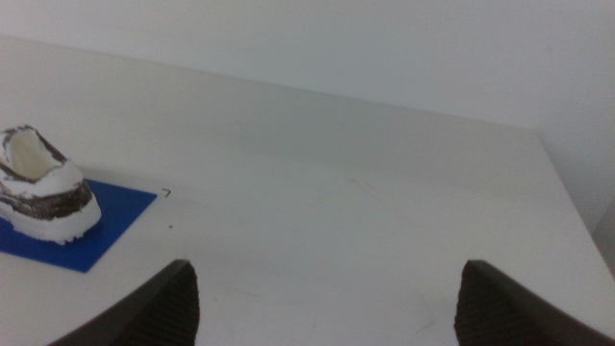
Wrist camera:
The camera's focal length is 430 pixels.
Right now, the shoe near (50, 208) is 27cm from the gripper tips.
